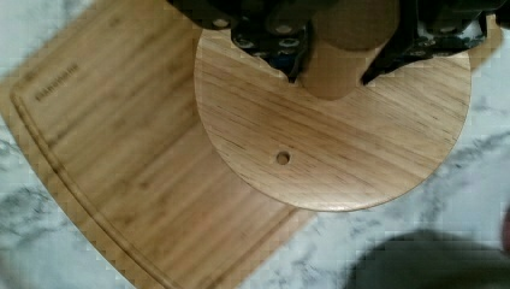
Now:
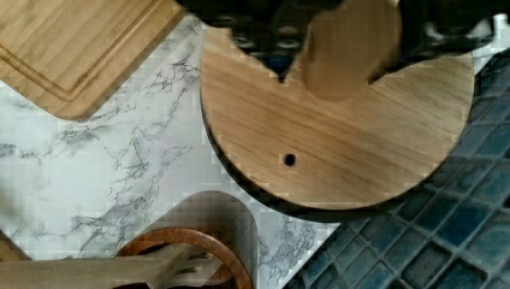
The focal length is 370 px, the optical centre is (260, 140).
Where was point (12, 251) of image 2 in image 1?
out of view
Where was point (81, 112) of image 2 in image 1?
out of view
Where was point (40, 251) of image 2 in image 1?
out of view
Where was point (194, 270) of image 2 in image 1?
out of view
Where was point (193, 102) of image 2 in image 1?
out of view
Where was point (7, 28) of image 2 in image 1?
[136, 223]
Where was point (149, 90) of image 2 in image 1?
out of view
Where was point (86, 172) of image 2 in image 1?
out of view
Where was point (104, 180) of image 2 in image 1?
out of view
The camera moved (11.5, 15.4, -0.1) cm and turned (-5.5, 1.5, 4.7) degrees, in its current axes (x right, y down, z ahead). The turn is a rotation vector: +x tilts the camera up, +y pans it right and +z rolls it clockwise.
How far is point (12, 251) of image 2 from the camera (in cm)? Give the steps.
Same point in image 1: out of view, so can't triangulate
Depth ≈ 35.1 cm
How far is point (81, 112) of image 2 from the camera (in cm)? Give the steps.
Same point in image 1: out of view, so can't triangulate
Depth ≈ 33.9 cm
